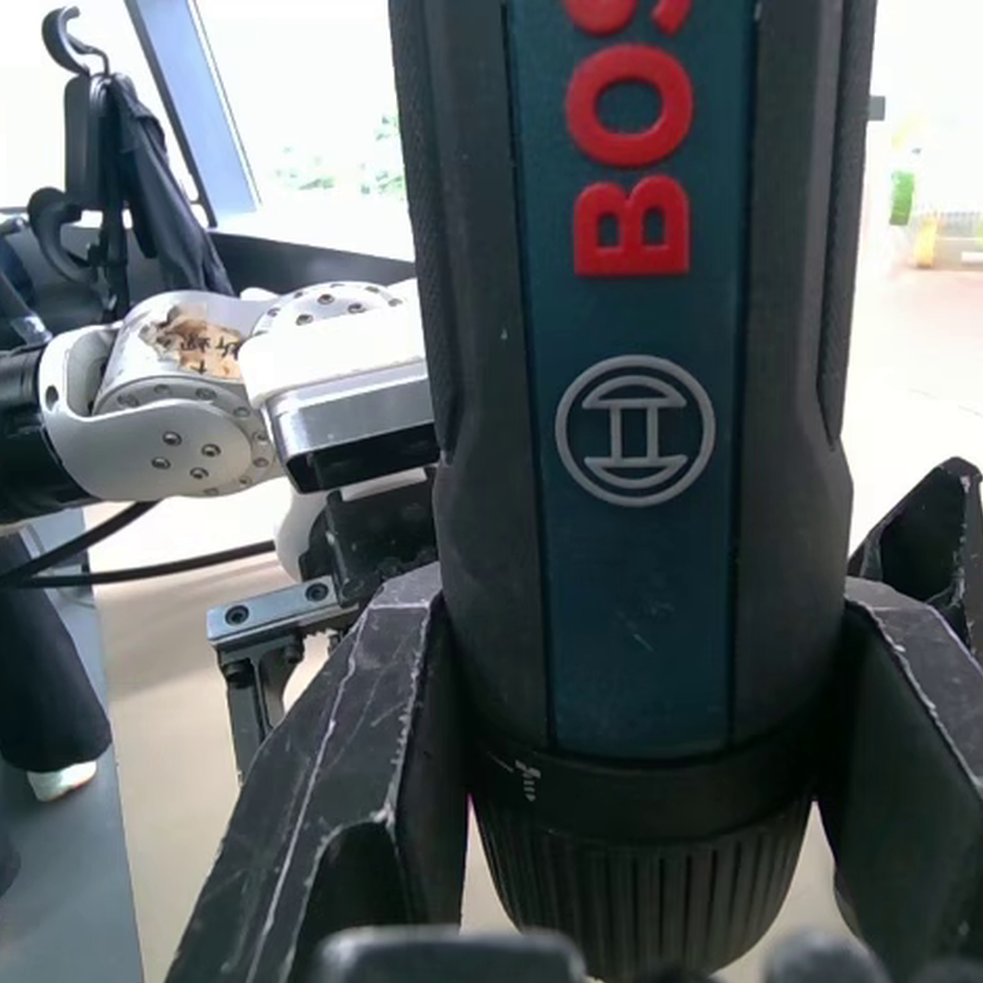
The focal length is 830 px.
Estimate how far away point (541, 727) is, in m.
0.071
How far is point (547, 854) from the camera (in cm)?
7.8
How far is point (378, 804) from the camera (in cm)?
5.7
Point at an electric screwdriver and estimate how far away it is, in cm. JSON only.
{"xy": [637, 168], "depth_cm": 5.7}
